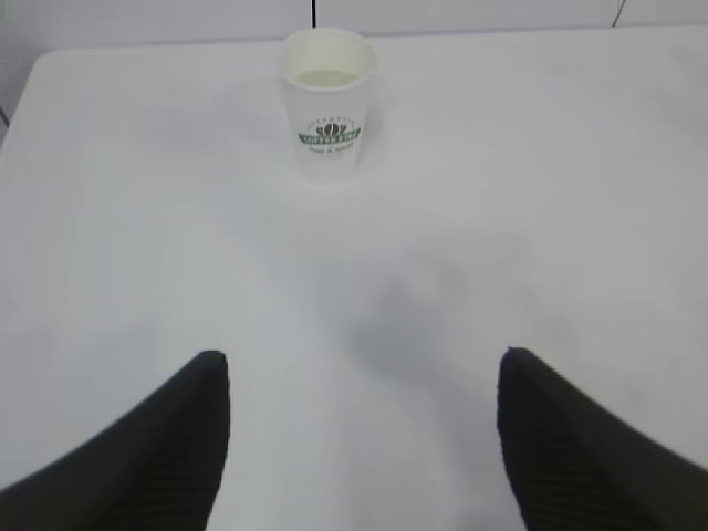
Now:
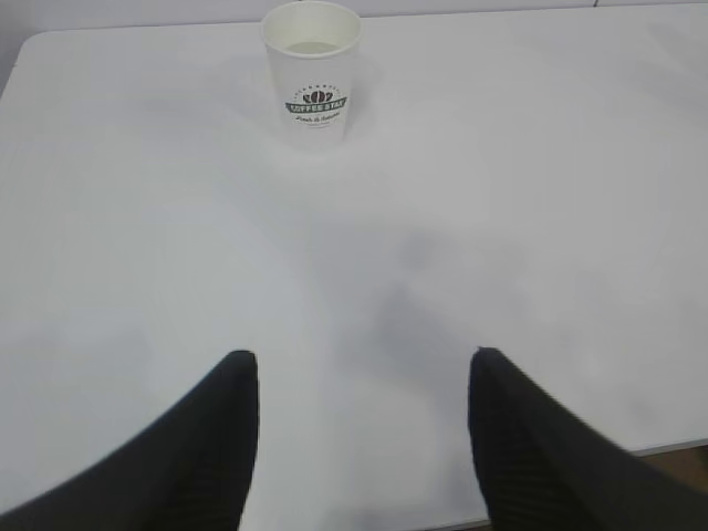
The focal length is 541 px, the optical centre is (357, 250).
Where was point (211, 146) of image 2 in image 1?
[222, 175]
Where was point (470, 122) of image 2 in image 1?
[488, 150]
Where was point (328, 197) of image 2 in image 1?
[340, 231]
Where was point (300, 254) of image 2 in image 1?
[310, 294]
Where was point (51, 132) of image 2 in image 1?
[59, 158]
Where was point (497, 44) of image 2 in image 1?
[517, 66]
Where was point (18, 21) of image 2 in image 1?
[28, 39]
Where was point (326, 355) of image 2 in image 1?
[336, 406]
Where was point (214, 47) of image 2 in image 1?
[226, 67]
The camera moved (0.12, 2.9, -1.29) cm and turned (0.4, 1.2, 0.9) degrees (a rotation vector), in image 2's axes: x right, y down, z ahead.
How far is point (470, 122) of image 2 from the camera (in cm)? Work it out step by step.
Same point in image 1: (488, 150)
Lens distortion: small
With the camera's turn undone = (488, 150) rotated by (-0.4, -1.2, -0.9) degrees = (474, 152)
Parallax in y = 152 - 122 = 30 px
Pixels from centre = 152 - 250 = -98 px
Depth = (focal length × move down - pixels from centre × move ahead) / parallax = (541 × 2.9 - (-98) × (-1.29)) / 30 = (1568.9 - 126.42) / 30 = 1442.48 / 30 = 48.1 cm
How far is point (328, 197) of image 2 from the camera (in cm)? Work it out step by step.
Same point in image 1: (340, 231)
Lens distortion: small
With the camera's turn undone = (340, 231) rotated by (-0.4, -1.2, -0.9) degrees = (328, 235)
Parallax in y = 235 - 197 = 38 px
Pixels from centre = 235 - 250 = -15 px
Depth = (focal length × move down - pixels from centre × move ahead) / parallax = (541 × 2.9 - (-15) × (-1.29)) / 38 = (1568.9 - 19.35) / 38 = 1549.55 / 38 = 40.8 cm
